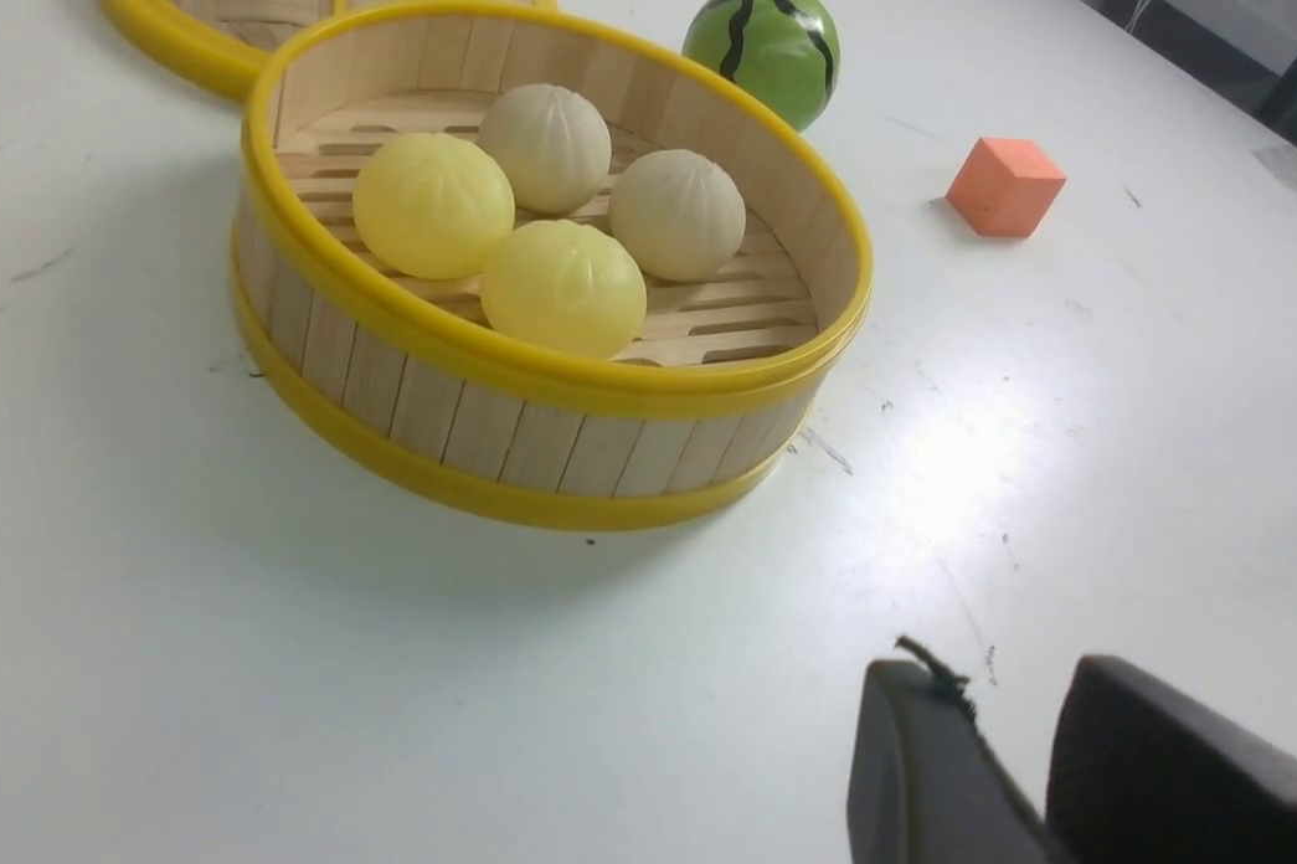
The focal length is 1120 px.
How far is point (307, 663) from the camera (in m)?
0.301
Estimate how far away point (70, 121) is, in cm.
43.3
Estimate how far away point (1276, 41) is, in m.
1.016
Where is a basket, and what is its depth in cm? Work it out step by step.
Position in the image: (549, 438)
Opposite edges: (244, 171), (830, 367)
Size in pixels = √((830 - 244)² + (367 - 171)²) = 618 px
True size ≈ 19.4 cm
Distance = focal length × true size / size in pixels = 1120 × 19.4 / 618 = 35.2 cm
